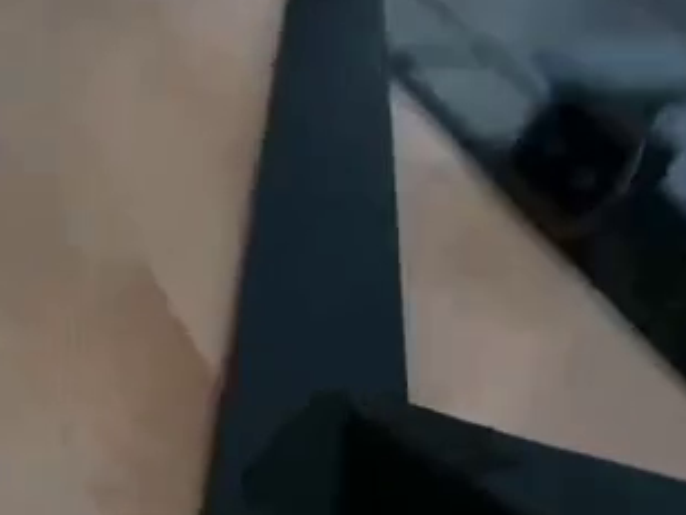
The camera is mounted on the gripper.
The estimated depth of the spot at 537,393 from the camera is 0.22 metres.
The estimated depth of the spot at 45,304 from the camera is 0.18 metres.
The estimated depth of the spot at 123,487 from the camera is 0.16 metres.
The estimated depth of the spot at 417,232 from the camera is 0.26 metres.
